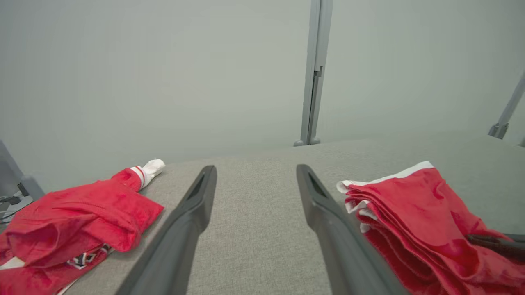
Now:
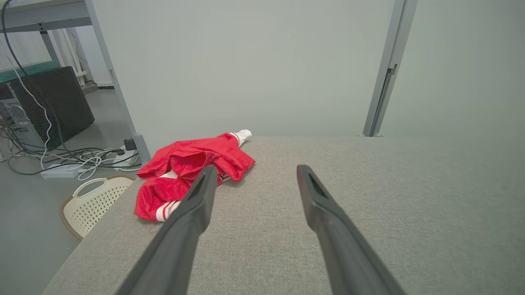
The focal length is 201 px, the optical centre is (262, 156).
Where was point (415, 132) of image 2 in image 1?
[349, 131]
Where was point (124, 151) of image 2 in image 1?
[19, 199]
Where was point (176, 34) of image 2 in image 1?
[54, 43]
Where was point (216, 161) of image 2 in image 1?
[88, 228]
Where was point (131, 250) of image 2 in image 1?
out of view
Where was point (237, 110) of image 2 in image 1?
[156, 130]
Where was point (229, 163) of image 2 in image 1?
[113, 224]
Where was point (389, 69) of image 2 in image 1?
[315, 71]
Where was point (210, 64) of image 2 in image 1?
[109, 79]
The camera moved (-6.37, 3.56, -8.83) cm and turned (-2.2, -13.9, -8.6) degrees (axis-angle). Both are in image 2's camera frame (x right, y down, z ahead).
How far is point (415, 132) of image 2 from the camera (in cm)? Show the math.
Match in image 1: (349, 131)
Lens distortion: small
With the camera's turn undone = (349, 131) rotated by (2.2, 13.9, 8.6) degrees = (420, 138)
Shift in y = 138 − 132 = 6 px, too small to triangulate
Estimated depth ≈ 80.1 cm
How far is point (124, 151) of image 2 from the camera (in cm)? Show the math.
Match in image 1: (19, 199)
Lens distortion: too large to triangulate
Estimated depth ≈ 122.1 cm
